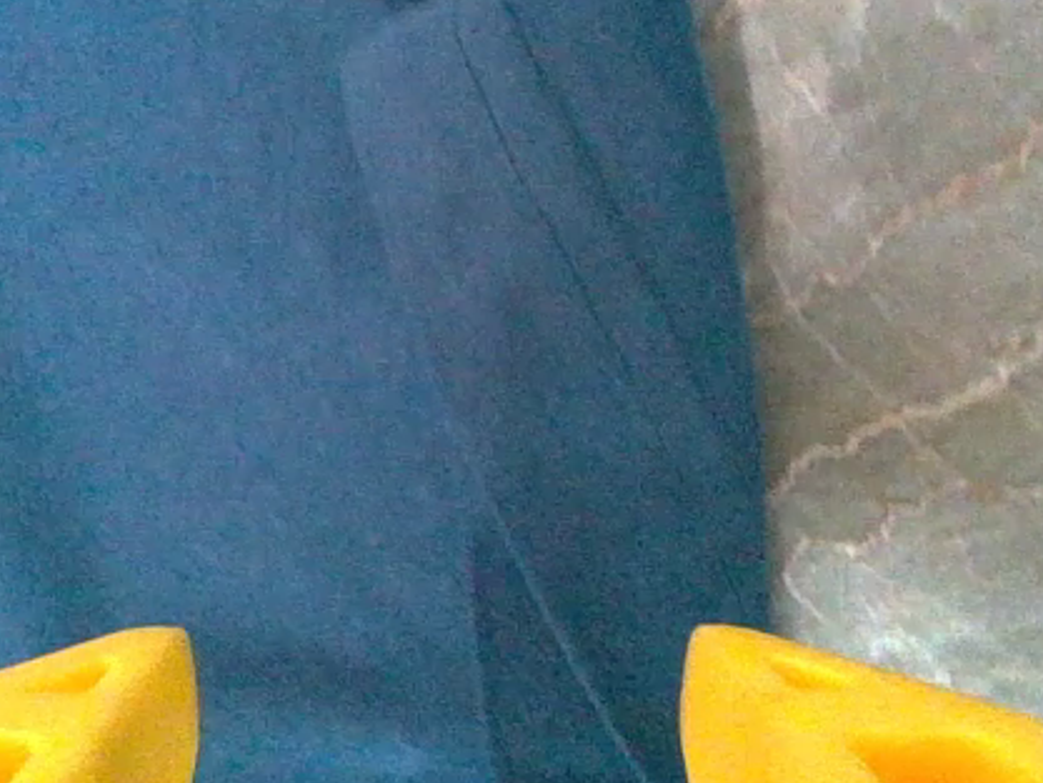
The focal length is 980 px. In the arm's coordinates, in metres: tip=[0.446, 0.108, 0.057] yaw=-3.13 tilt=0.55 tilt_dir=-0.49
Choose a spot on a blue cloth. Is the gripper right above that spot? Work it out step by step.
Blue cloth: at (221, 256)
Spot straight below the gripper: (561, 543)
Error right in the image ≈ -0.054 m
Error up in the image ≈ 0.032 m
Image right, in the arm's axes = (cos(yaw), sin(yaw)) = (cos(-3.13), sin(-3.13)) = (-1.000, -0.012)
Image up, in the arm's axes = (-sin(yaw), cos(yaw)) = (0.012, -1.000)
Move = error right × image right + error up × image up = -0.054 × (-1.000, -0.012) + 0.032 × (0.012, -1.000) = (0.054, -0.031) m
Goal = tip + move = (0.446, 0.108) + (0.054, -0.031) = (0.500, 0.077) m
Distance to move = √(0.054² + (-0.031)²) = 0.062 m
Lined up (within 0.02 m)? 0.062 ≥ 0.02, so no
